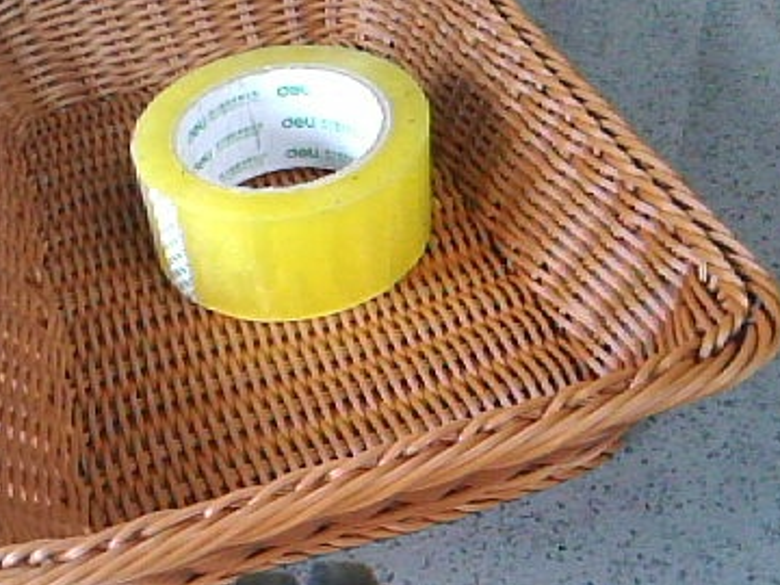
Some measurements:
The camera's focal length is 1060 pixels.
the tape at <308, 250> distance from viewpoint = 14.1 inches
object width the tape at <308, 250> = 4.0 inches
